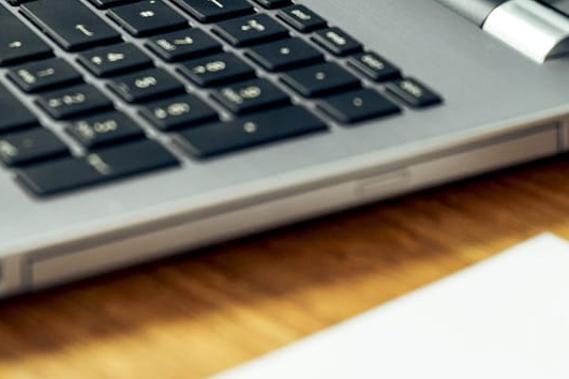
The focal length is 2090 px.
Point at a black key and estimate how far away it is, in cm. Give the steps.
Location: (95, 168)
Edge pixels: (20, 183), (176, 157)
Apparent span = √((176 - 20)² + (183 - 157)²) = 158 px
True span ≈ 3.6 cm
Distance = focal length × true span / apparent span = 2090 × 3.6 / 158 = 47.6 cm
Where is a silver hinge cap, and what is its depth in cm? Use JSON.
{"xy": [539, 31], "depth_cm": 52.7}
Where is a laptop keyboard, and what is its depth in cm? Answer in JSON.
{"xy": [69, 4], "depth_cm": 55.4}
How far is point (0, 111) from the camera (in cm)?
49.9
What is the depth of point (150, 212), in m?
0.467
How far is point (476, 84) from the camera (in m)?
0.515
